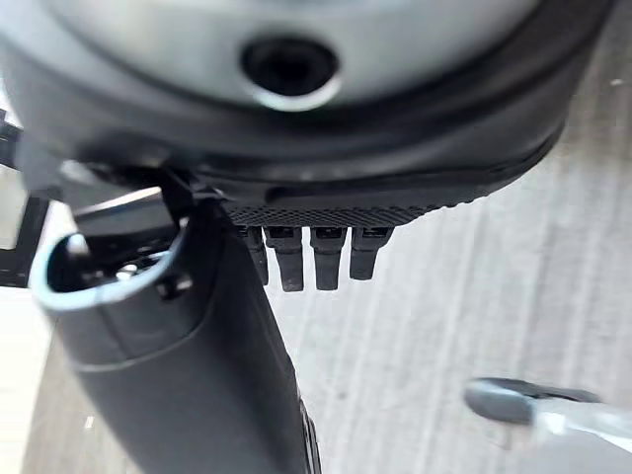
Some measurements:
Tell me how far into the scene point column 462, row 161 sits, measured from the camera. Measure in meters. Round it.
Roughly 0.06 m from the viewpoint.

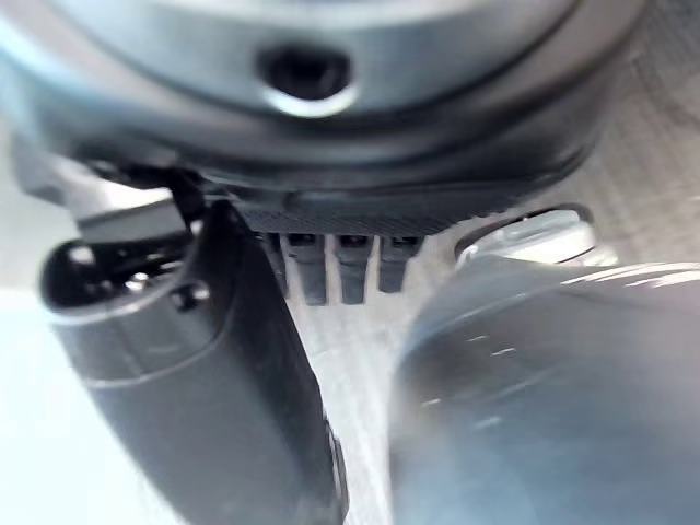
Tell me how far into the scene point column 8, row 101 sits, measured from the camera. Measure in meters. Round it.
Roughly 0.04 m from the viewpoint.

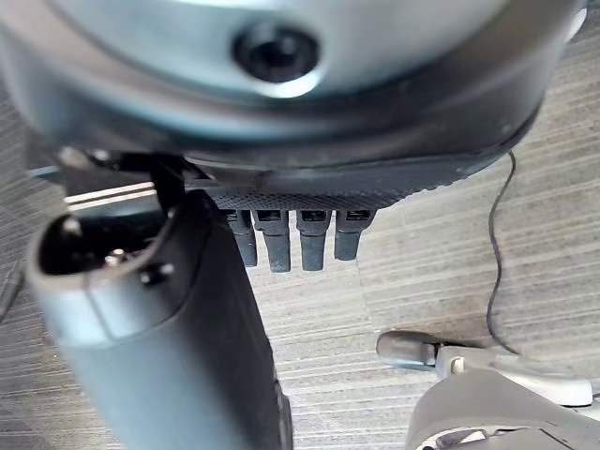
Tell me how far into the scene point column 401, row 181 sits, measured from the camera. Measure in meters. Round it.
Roughly 0.07 m from the viewpoint.

